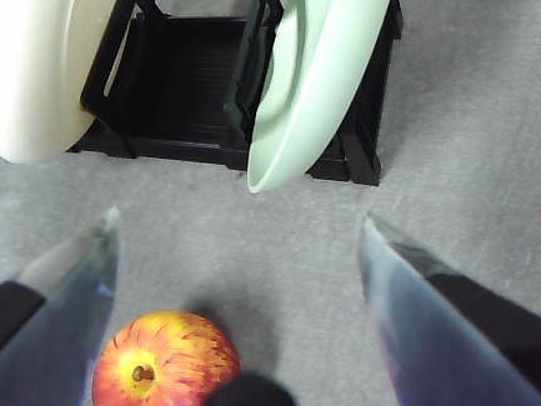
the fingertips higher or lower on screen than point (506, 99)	lower
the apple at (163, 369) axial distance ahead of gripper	9.5 centimeters
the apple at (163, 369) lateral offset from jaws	3.7 centimeters to the left
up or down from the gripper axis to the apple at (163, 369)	down
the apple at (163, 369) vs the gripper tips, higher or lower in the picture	lower
